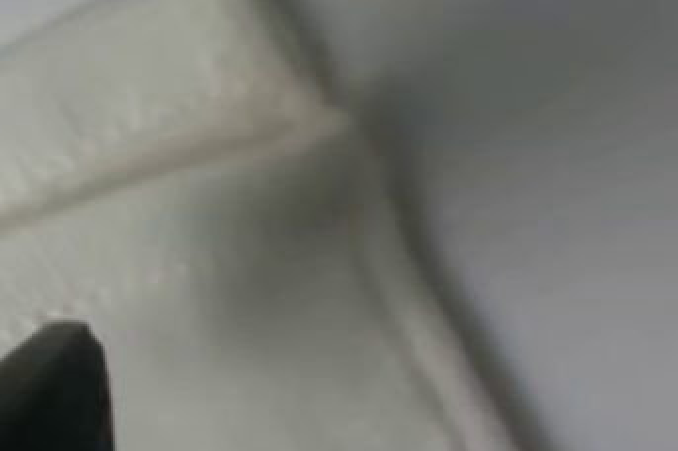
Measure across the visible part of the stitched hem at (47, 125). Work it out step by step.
Actual size ≈ 1.9 cm
Opposite edges: (19, 40), (71, 194)
Size in the image = √((71 - 19)² + (194 - 40)²) = 163 px
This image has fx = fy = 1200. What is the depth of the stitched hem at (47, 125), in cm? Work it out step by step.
Depth = focal length × actual size / size in the image = 1200 × 1.9 / 163 = 14.0 cm
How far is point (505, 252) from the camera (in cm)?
14.7
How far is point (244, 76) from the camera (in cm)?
13.6
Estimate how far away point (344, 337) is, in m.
0.147
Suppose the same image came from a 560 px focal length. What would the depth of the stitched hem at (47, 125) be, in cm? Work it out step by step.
Depth = focal length × actual size / size in the image = 560 × 1.9 / 163 = 6.5 cm
